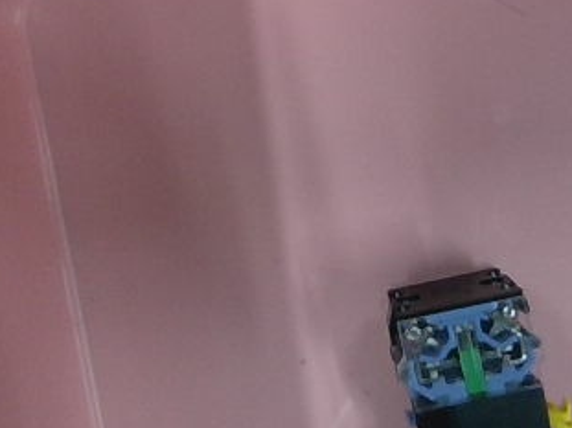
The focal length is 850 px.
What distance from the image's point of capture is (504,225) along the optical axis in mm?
234

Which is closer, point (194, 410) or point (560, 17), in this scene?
point (560, 17)

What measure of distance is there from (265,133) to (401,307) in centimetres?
5.9

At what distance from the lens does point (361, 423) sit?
0.245 meters

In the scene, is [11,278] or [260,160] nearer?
[11,278]

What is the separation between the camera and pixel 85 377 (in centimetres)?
24.3

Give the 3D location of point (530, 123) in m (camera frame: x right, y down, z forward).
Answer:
(0.067, -0.024, 0.228)

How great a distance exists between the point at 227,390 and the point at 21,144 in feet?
0.285

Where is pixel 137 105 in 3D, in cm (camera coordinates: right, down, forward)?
(-4.0, -2.9, 23.0)

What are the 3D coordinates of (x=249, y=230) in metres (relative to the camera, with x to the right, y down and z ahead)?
(-0.010, 0.004, 0.235)

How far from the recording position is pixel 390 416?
24.4 centimetres

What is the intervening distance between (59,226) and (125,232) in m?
0.018

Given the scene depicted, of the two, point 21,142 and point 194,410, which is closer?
point 21,142

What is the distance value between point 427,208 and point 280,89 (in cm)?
5.2

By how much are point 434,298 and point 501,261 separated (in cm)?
2.7

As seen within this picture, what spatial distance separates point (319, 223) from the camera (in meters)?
0.235

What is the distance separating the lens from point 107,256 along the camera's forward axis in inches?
9.35

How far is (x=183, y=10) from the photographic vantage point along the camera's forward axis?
225mm

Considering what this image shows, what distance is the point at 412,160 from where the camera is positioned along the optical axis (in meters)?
0.231

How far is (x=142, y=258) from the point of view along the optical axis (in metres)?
0.237

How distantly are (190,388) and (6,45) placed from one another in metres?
0.104
